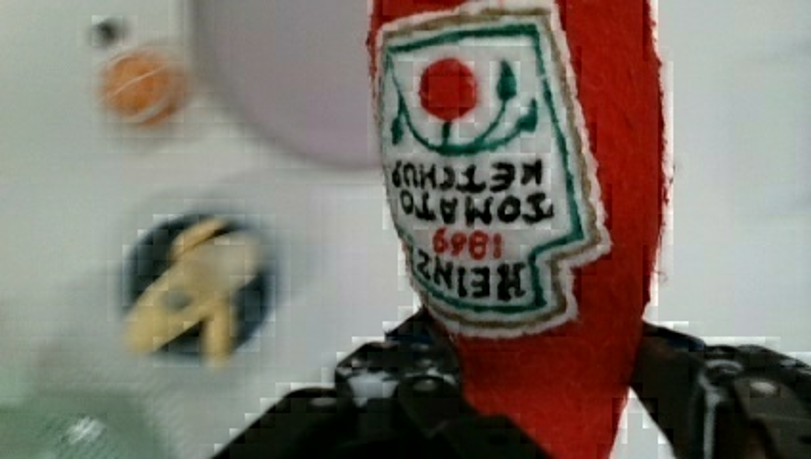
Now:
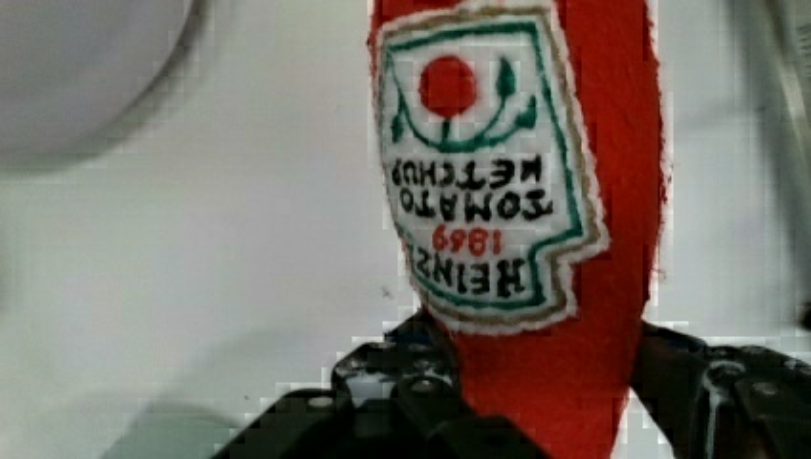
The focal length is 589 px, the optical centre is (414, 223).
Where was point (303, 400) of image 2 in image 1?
on the gripper
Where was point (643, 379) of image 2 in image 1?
on the gripper
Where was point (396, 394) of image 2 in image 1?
on the gripper
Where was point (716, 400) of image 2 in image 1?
on the gripper
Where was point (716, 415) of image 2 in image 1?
on the gripper
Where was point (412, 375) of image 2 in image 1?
on the gripper
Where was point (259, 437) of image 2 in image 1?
on the gripper
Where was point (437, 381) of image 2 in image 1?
on the gripper
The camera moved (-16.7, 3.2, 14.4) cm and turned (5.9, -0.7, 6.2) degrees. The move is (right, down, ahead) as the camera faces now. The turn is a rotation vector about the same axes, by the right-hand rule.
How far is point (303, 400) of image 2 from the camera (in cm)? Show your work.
Match in image 1: it moves with the camera, so can't triangulate
Estimated depth ≈ 10.5 cm
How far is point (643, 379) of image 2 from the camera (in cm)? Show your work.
Match in image 1: it moves with the camera, so can't triangulate
Estimated depth ≈ 15.2 cm
